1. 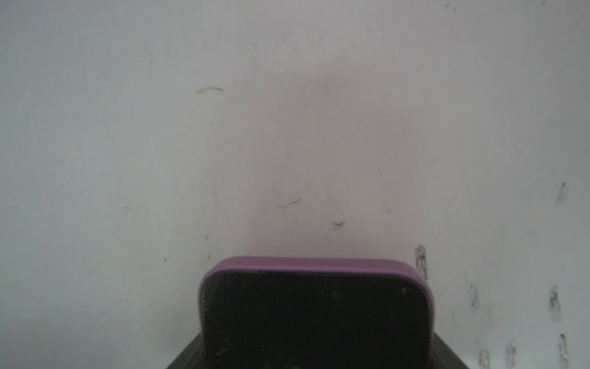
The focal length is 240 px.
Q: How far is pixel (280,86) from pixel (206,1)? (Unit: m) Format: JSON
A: {"estimate_m": 0.042}
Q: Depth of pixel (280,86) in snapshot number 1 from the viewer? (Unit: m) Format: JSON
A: {"estimate_m": 0.096}
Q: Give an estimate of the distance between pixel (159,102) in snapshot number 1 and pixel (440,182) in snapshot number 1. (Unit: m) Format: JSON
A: {"estimate_m": 0.115}
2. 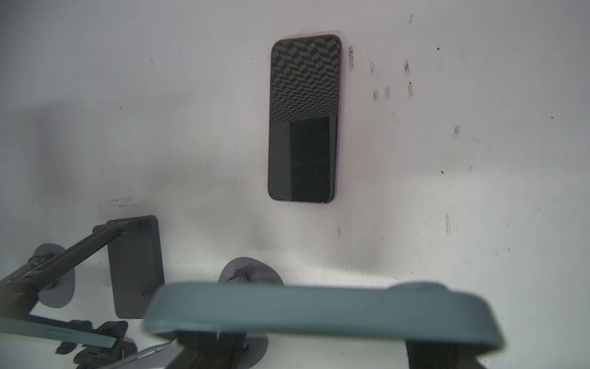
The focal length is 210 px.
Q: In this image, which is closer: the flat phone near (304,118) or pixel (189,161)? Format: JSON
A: {"estimate": "flat phone near (304,118)"}
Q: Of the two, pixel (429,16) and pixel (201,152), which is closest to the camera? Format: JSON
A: {"estimate": "pixel (429,16)"}
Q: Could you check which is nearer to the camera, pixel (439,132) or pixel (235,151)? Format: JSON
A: {"estimate": "pixel (439,132)"}
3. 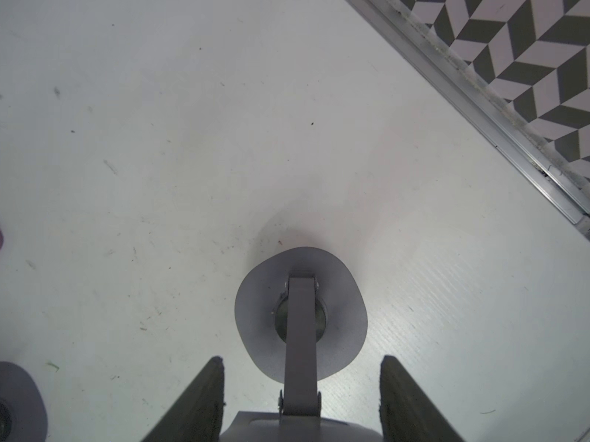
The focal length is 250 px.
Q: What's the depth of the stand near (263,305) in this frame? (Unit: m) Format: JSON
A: {"estimate_m": 0.157}
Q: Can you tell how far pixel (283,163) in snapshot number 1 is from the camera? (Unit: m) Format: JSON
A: {"estimate_m": 0.096}
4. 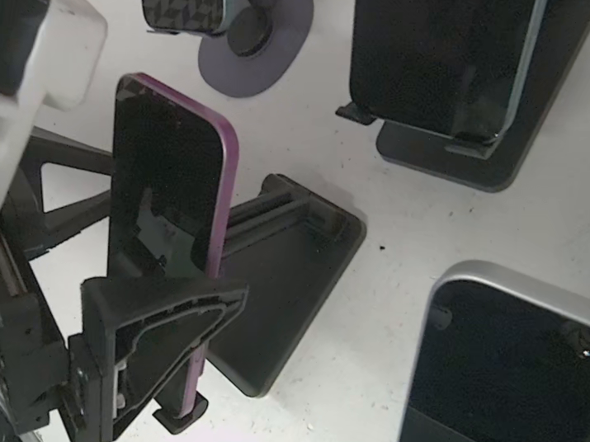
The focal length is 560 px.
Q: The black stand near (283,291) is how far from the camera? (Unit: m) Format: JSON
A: {"estimate_m": 0.327}
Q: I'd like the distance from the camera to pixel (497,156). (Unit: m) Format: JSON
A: {"estimate_m": 0.307}
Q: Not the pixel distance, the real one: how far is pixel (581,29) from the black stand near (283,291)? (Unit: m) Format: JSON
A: {"estimate_m": 0.182}
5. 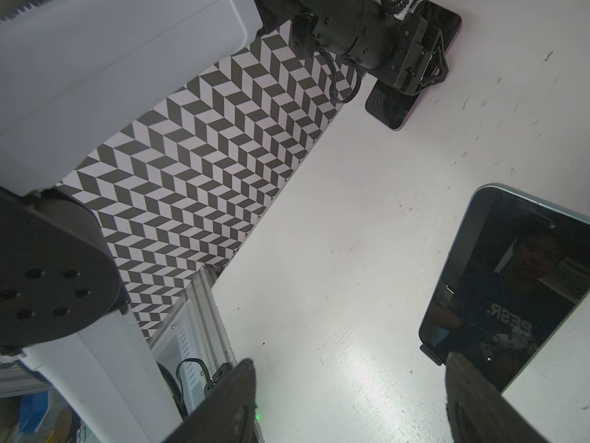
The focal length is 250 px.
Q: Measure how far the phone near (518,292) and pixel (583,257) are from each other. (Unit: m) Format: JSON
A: {"estimate_m": 0.038}
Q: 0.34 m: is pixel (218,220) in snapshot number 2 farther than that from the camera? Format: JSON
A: {"estimate": false}
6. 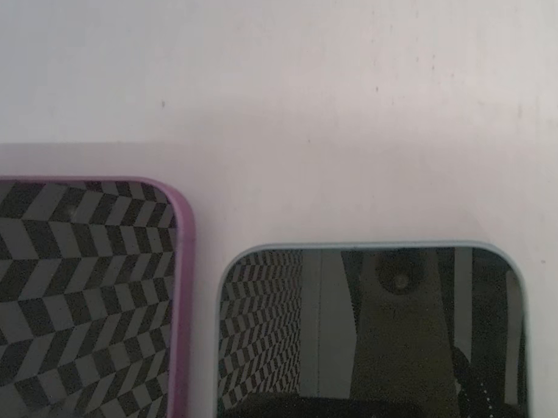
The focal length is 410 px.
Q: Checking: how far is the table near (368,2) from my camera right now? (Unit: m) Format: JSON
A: {"estimate_m": 0.114}
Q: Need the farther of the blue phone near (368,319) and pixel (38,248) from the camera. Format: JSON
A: {"estimate": "pixel (38,248)"}
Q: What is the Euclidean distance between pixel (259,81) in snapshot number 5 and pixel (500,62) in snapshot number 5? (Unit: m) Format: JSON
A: {"estimate_m": 0.347}
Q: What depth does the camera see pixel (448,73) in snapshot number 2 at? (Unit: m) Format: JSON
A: {"estimate_m": 0.183}
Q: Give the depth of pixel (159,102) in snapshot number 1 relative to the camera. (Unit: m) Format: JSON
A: {"estimate_m": 0.100}
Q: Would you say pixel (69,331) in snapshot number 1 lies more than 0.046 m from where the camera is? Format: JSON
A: {"estimate": true}
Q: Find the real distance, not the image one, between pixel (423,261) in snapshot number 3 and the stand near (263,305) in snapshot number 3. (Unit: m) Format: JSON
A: {"estimate_m": 0.127}
